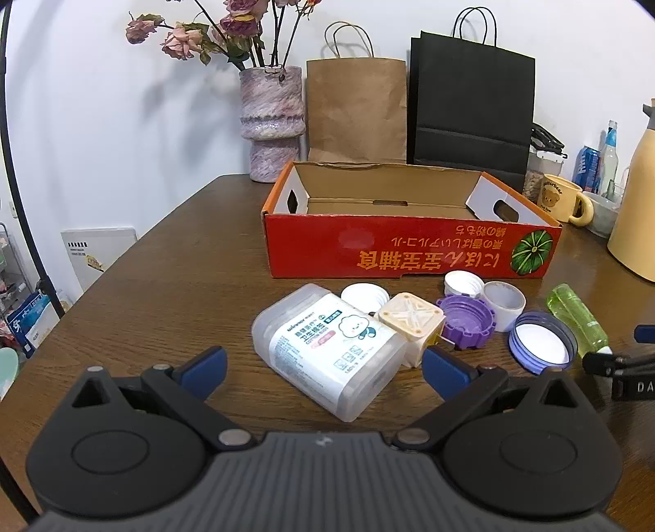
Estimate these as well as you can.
Q1. How far is it from the brown paper bag at (355,96) over to the black bag at (471,93) in m? Return JSON.
A1. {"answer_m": 0.234}

Q2. The white container at (342,361) width in m? Return JSON.
A2. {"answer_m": 0.064}

Q3. How much distance separates the camera from the red cardboard box in m? Return JSON.
A3. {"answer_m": 0.271}

Q4. How far from the camera would you say the brown paper bag at (355,96) is in m? Return JSON.
A4. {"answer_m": 0.543}

